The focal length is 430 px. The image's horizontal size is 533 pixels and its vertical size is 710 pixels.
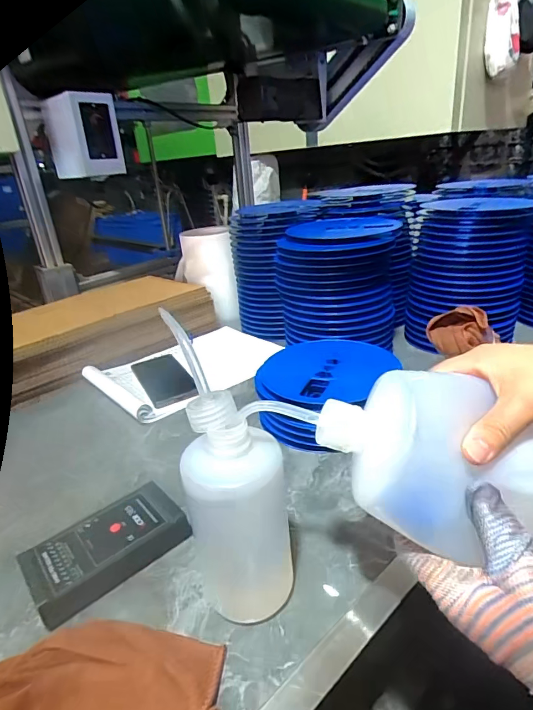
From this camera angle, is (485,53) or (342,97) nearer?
(342,97)

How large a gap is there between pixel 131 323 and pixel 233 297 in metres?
0.237

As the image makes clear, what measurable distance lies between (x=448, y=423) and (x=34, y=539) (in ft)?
1.322

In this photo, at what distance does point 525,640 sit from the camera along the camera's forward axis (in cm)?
21.7

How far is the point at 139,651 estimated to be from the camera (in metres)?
0.298

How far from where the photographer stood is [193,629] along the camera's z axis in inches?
12.70

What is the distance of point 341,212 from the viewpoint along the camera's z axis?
0.745 meters

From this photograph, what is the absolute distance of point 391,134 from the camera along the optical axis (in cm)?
223.5

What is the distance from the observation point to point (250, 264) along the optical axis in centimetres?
78.7

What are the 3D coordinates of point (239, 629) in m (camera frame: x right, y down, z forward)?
(-0.020, 0.205, 0.318)

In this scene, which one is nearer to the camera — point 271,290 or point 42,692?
point 42,692

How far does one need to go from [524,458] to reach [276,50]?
4.334 ft

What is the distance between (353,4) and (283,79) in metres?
0.218

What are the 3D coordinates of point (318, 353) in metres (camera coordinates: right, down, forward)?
(0.071, -0.003, 0.584)

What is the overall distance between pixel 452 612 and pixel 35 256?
1.021 metres

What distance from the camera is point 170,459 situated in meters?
0.513

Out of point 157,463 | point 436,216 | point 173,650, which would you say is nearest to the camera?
point 173,650

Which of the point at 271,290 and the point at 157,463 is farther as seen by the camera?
the point at 271,290

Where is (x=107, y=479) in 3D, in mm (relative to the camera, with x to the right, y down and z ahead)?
(-185, 145, 494)

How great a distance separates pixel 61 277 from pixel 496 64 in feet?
7.731

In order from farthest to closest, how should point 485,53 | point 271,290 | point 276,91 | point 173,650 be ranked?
point 485,53 > point 276,91 > point 271,290 > point 173,650

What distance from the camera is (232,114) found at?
4.024ft

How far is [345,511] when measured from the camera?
0.413 m
